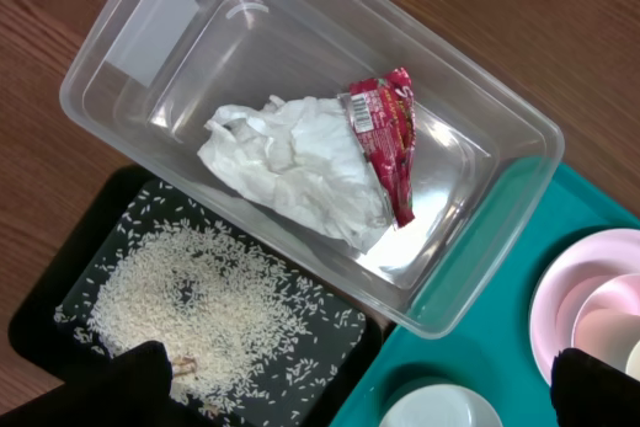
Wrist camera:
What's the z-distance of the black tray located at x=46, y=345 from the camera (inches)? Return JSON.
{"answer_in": 14.0}

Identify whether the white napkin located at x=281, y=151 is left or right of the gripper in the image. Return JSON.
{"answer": "left"}

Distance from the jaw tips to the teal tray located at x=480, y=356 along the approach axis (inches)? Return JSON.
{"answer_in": 9.1}

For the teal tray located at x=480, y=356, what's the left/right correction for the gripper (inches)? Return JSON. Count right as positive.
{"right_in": 4.6}

